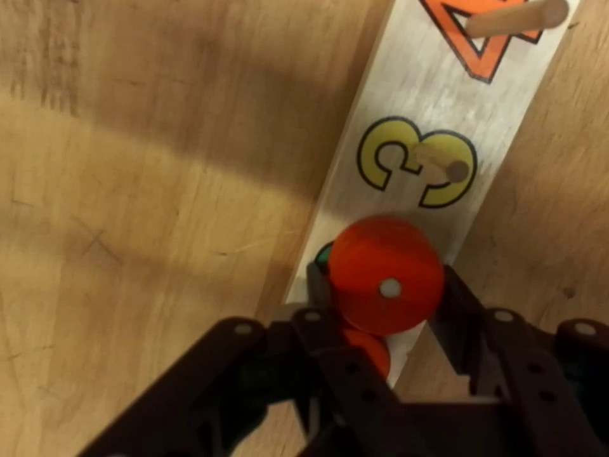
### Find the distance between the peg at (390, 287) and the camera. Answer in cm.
The depth is 14.8 cm.

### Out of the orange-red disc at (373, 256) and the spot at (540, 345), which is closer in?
The spot at (540, 345) is closest.

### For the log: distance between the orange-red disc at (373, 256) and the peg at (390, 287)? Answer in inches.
Looks like 0.5 in.

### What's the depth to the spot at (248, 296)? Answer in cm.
Maybe 18.4 cm.

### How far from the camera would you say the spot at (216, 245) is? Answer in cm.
The camera is 17.6 cm from the spot at (216, 245).

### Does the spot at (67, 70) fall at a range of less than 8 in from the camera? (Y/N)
Y

